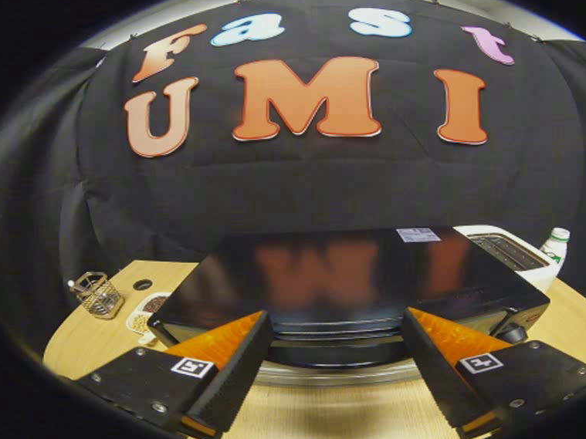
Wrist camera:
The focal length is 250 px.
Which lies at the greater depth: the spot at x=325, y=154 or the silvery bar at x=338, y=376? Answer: The spot at x=325, y=154.
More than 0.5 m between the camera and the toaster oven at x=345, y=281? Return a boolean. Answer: False
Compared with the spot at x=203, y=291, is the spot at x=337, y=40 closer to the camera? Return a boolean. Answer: False
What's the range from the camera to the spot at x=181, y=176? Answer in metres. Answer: 0.729 m.
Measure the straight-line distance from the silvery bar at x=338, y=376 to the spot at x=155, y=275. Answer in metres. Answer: 0.605 m.
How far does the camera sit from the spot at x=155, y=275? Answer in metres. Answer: 0.650 m.
